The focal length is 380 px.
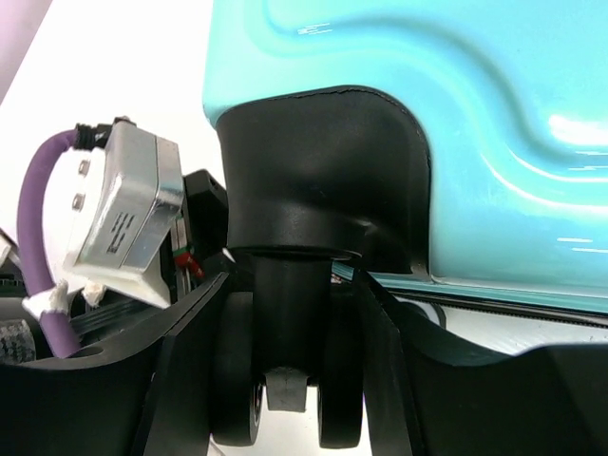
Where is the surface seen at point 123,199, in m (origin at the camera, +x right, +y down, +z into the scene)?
(-0.061, -0.010, 0.125)

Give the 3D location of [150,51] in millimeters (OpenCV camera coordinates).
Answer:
(-186, -214, 445)

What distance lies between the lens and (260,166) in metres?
0.106

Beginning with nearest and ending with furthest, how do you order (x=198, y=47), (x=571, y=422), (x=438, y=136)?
(x=571, y=422) < (x=438, y=136) < (x=198, y=47)

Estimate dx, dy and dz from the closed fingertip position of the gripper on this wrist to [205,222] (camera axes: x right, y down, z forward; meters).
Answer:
(-0.052, -0.024, 0.066)

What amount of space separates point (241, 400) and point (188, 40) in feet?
1.440

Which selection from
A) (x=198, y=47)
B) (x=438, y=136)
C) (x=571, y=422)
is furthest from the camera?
(x=198, y=47)

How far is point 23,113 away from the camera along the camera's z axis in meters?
0.517

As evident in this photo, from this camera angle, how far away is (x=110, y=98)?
0.458 meters

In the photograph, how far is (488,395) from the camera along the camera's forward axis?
31mm

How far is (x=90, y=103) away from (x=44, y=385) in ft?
1.752

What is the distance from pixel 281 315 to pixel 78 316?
0.141m

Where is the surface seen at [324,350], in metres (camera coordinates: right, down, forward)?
(0.005, 0.034, 0.107)

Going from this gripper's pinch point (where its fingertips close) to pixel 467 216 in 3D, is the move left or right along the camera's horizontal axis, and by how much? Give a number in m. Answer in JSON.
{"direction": "right", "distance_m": 0.049}

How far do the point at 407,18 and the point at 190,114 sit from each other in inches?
14.08

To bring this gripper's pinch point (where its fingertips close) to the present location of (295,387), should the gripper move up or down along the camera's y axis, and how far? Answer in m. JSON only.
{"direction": "down", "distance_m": 0.029}

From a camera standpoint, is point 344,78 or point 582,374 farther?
point 344,78

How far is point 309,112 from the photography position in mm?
103

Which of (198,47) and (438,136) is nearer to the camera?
(438,136)

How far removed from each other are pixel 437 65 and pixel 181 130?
36.5 centimetres

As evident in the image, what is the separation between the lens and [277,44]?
106 mm

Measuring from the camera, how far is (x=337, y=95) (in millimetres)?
102

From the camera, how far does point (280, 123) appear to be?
10.5 centimetres

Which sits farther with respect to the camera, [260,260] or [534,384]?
[260,260]

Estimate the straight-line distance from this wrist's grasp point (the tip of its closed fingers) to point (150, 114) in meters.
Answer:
0.364

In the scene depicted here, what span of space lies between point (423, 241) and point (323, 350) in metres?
0.043

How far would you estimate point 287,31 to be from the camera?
10.5 centimetres
